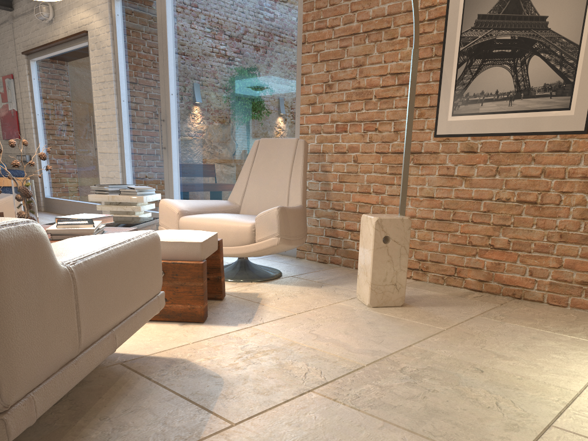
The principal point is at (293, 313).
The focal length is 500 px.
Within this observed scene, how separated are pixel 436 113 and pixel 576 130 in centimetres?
87

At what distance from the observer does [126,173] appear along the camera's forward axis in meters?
6.17

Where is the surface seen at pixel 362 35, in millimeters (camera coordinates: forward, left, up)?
(3577, -490, 1986)

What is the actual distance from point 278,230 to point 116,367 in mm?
1502

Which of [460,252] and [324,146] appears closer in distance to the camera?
[460,252]

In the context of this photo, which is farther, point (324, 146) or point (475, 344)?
point (324, 146)

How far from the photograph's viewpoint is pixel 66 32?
6.44 meters

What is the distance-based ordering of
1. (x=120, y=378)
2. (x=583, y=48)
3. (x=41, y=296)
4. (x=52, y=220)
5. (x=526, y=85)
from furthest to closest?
(x=52, y=220) → (x=526, y=85) → (x=583, y=48) → (x=120, y=378) → (x=41, y=296)

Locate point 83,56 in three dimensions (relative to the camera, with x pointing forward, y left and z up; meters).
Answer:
(6.45, 2.71, 3.31)

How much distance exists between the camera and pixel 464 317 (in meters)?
2.76

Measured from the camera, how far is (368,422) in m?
1.58

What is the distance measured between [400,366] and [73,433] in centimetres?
123

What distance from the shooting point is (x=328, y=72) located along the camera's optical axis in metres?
3.84

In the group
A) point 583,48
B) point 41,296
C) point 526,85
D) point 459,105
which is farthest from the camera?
point 459,105

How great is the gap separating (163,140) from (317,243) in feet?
8.07

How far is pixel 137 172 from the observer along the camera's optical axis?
6.09m

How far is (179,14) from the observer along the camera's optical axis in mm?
5028

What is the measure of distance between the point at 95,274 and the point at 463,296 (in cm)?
247

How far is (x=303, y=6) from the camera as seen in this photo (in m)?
3.87

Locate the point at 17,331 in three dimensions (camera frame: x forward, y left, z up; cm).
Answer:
(104, 58, -4)

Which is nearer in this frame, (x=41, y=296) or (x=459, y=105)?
(x=41, y=296)

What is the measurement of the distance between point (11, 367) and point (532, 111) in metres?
3.00

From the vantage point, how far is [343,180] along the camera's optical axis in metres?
3.93
